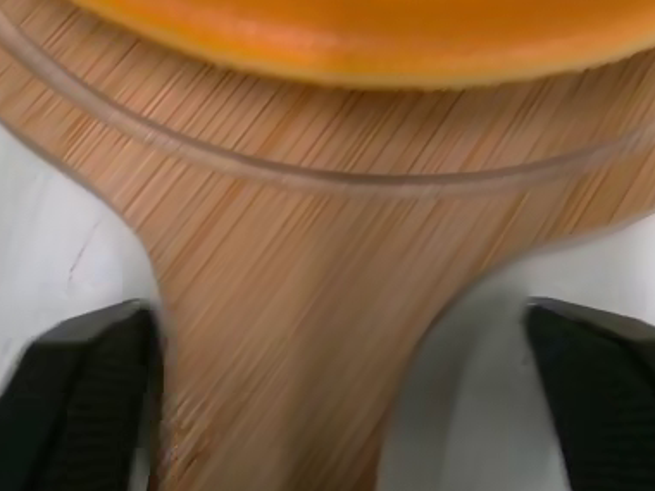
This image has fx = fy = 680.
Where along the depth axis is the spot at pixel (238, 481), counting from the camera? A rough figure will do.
Somewhere near 9 centimeters.
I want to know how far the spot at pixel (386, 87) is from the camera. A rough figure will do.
9 centimeters, roughly.
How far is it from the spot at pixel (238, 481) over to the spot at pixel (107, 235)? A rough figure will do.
Looks like 5 centimeters.
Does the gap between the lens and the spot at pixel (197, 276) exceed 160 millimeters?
no
